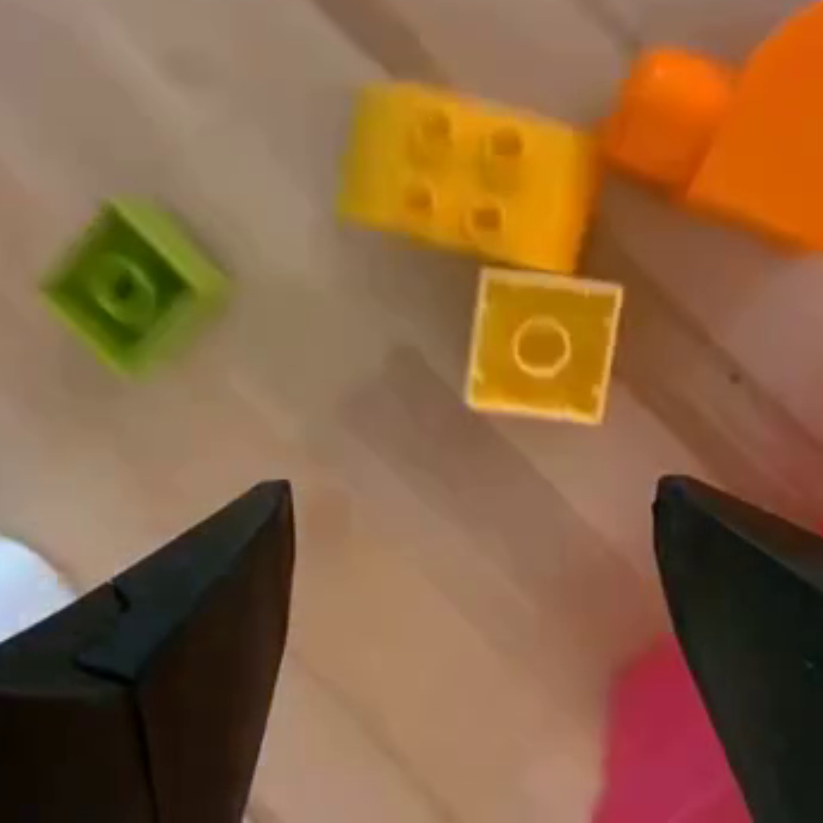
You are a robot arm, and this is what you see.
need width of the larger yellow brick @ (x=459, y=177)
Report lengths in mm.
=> 33 mm
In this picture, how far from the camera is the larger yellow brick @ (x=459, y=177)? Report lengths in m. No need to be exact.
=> 0.17 m
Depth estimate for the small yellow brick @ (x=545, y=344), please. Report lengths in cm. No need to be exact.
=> 18 cm
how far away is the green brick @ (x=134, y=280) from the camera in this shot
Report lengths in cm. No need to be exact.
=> 19 cm
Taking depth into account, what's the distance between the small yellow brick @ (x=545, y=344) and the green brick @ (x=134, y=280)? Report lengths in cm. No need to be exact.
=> 10 cm
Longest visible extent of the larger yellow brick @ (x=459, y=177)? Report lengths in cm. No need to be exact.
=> 6 cm
